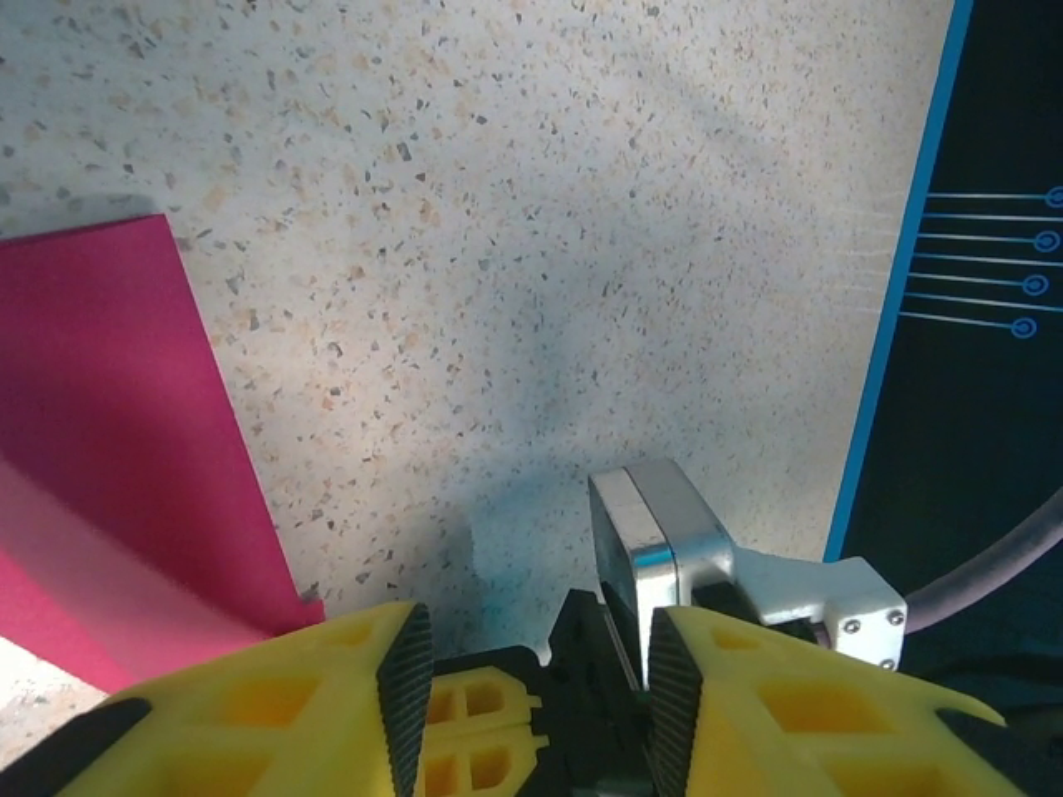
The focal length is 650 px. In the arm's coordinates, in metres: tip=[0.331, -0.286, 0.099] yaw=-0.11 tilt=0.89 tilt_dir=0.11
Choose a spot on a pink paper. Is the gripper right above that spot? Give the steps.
Pink paper: at (117, 414)
Spot straight below the gripper: (248, 475)
Error right in the image ≈ -0.024 m
Error up in the image ≈ 0.022 m
Image right, in the arm's axes = (cos(yaw), sin(yaw)) = (cos(-0.11), sin(-0.11)) = (0.994, -0.110)
Image up, in the arm's axes = (-sin(yaw), cos(yaw)) = (0.110, 0.994)
Move = error right × image right + error up × image up = -0.024 × (0.994, -0.110) + 0.022 × (0.110, 0.994) = (-0.021, 0.025) m
New position = tip + move = (0.331, -0.286) + (-0.021, 0.025) = (0.310, -0.261) m
Length of the move = √((-0.021)² + 0.025²) = 0.033 m
Lined up (within 0.02 m)? 0.033 ≥ 0.02, so no
